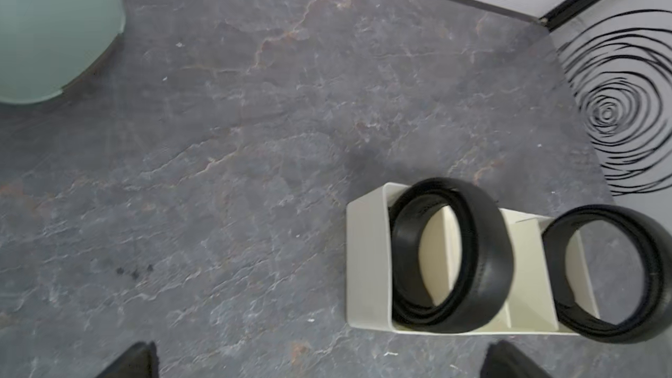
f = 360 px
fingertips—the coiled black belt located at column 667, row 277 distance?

14.9 inches

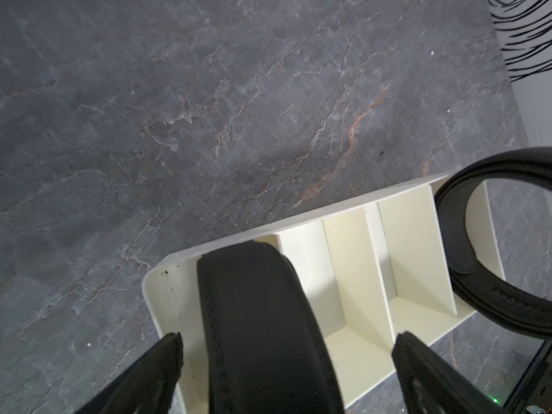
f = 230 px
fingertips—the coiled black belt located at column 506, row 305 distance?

8.0 inches

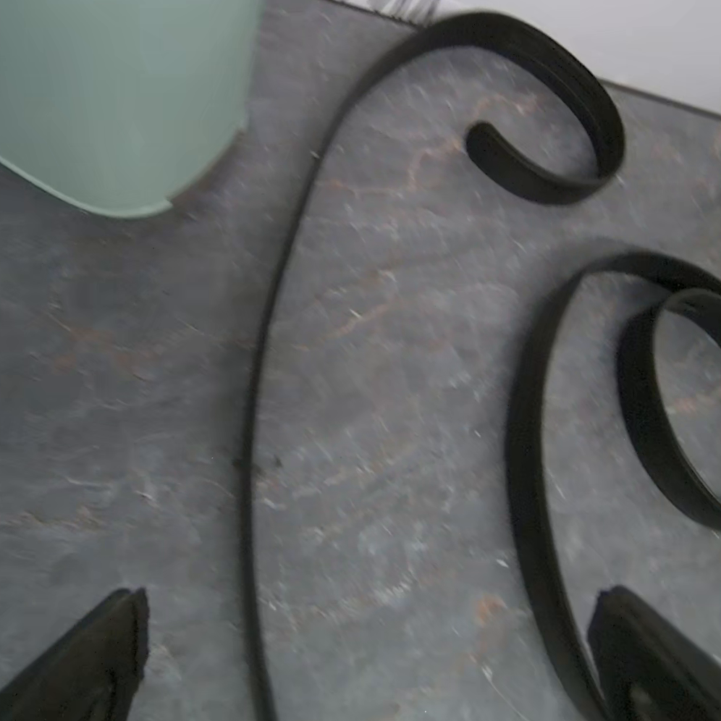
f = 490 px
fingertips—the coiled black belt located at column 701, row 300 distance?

17.0 inches

